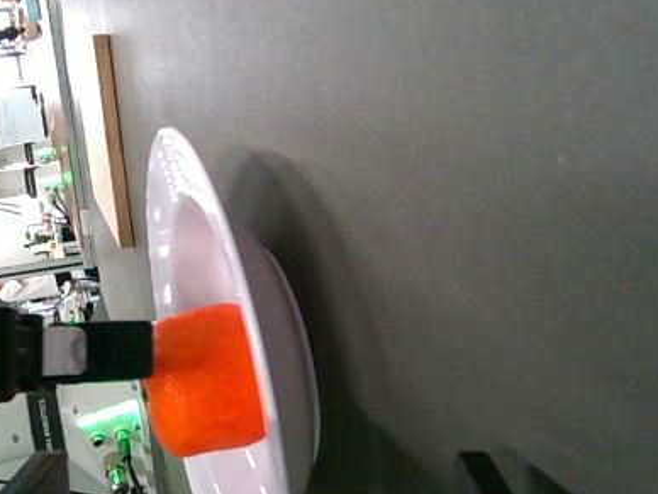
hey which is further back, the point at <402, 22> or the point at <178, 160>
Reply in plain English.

Between the point at <402, 22> and the point at <178, 160>, the more distant from the lens is the point at <178, 160>.

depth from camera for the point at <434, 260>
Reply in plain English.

The depth of the point at <434, 260> is 16.7 centimeters.

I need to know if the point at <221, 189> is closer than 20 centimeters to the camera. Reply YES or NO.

NO

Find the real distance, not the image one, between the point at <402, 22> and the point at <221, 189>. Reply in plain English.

Straight-line distance, the point at <402, 22> to the point at <221, 189>: 19.6 centimeters.

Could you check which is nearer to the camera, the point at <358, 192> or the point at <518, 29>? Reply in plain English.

Checking the point at <358, 192> against the point at <518, 29>, the one with less depth is the point at <518, 29>.

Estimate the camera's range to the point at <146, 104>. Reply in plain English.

The camera is separated from the point at <146, 104> by 51.0 centimeters.

